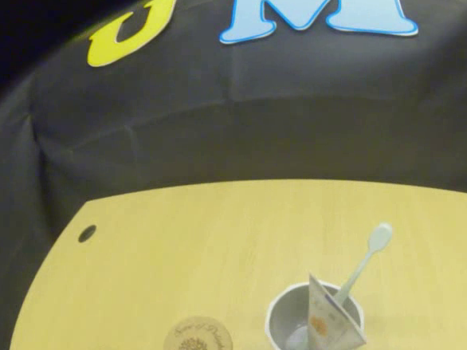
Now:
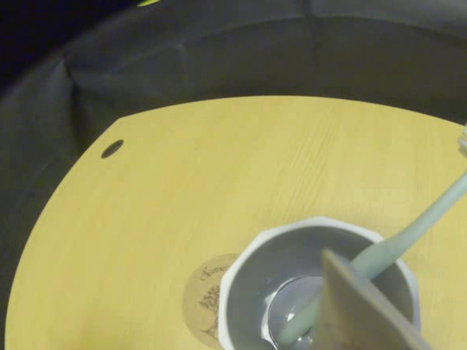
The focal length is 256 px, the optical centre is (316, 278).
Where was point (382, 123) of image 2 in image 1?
[301, 198]
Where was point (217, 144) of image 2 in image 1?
[176, 230]
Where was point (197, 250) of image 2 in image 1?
[171, 314]
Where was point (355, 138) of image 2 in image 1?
[279, 215]
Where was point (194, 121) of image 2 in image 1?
[156, 209]
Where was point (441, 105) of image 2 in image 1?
[349, 170]
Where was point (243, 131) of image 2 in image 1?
[195, 218]
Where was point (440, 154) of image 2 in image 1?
[347, 215]
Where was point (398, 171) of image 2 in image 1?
[312, 236]
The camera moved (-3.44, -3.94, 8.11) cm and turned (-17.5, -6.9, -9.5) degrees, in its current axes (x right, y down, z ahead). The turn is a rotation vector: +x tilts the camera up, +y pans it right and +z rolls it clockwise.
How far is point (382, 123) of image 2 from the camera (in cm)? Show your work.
Match in image 1: (301, 198)
Lens distortion: too large to triangulate
Depth ~ 29.2 cm
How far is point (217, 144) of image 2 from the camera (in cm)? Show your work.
Match in image 1: (176, 230)
Lens distortion: too large to triangulate
Depth ~ 29.2 cm
